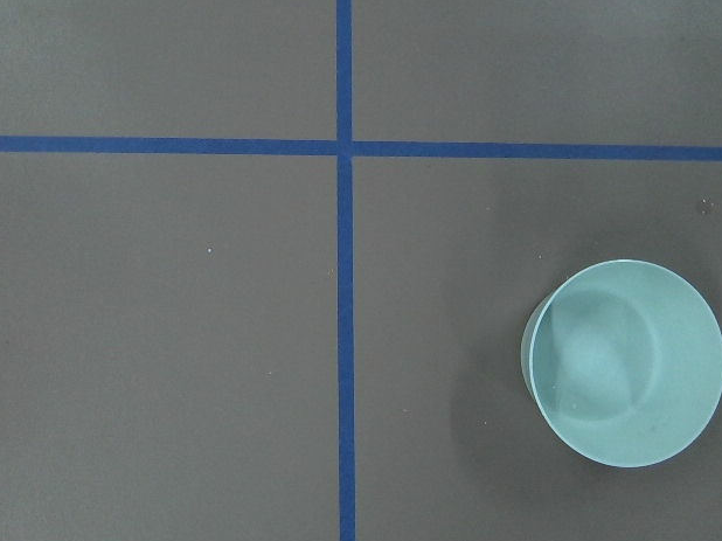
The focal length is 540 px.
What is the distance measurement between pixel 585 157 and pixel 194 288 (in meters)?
0.28

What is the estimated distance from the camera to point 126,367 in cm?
34.2

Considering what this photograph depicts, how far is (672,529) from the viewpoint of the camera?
0.36 metres

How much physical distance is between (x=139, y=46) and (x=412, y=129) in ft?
0.61

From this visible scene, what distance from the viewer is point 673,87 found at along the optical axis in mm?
376

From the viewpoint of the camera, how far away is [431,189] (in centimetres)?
36.1

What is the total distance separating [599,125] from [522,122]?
5.4 cm

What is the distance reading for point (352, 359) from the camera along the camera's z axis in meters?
0.35

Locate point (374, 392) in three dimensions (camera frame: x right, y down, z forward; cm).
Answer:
(0.9, 7.9, 35.2)

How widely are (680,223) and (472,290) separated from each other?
154 millimetres

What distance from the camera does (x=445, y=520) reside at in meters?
0.35

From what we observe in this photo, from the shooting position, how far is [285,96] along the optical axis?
35.7 cm

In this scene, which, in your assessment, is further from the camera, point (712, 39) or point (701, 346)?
point (712, 39)

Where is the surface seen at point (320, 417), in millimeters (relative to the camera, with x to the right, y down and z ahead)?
(-26, 95, 349)

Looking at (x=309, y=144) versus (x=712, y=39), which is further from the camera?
(x=712, y=39)

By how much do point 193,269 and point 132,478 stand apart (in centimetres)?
13.6

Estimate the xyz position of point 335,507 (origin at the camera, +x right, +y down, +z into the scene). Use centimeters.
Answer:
(-1.6, 15.2, 34.7)

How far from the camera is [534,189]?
14.41 inches

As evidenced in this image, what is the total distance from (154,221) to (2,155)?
0.338 ft

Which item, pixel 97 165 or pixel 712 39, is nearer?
pixel 97 165

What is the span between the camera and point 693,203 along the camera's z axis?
374 millimetres
